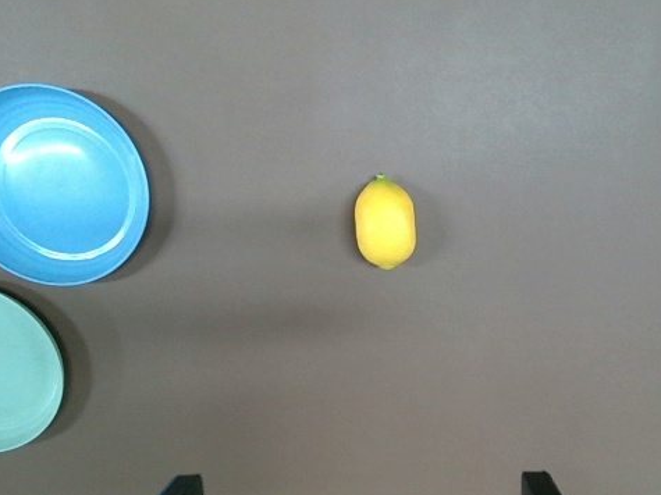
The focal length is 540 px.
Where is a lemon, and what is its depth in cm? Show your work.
Location: (386, 220)
Edge pixels: (385, 175), (385, 269)
Apparent size = 269 - 175 = 94 px
Real size: about 9.2 cm
Depth = focal length * real size / apparent size = 540 * 9.2 / 94 = 52.9 cm
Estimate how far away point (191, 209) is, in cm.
56.3
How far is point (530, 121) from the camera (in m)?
0.55
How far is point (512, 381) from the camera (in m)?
0.61
